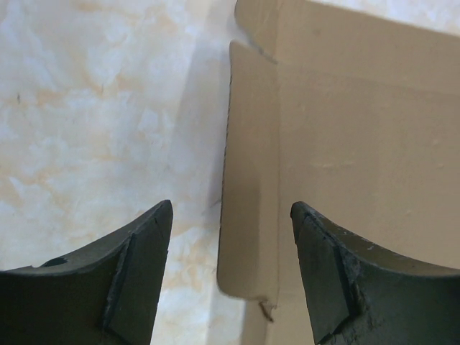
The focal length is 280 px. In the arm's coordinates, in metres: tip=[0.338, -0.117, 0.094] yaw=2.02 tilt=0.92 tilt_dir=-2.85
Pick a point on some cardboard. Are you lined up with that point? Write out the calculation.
Cardboard: pixel (343, 116)
Spot straight below the gripper: (217, 199)
Error right in the image ≈ 0.111 m
Error up in the image ≈ 0.070 m
Image right, in the arm's axes = (cos(yaw), sin(yaw)) = (cos(2.02), sin(2.02)) = (-0.434, 0.901)
Image up, in the arm's axes = (-sin(yaw), cos(yaw)) = (-0.901, -0.434)
Move = error right * image right + error up * image up = 0.111 * (-0.434, 0.901) + 0.070 * (-0.901, -0.434) = (-0.111, 0.070) m
New position = tip + move = (0.338, -0.117) + (-0.111, 0.070) = (0.227, -0.047) m
Distance to move = sqrt((-0.111)^2 + 0.070^2) = 0.131 m
Lined up (within 0.02 m)? 0.131 >= 0.02, so no
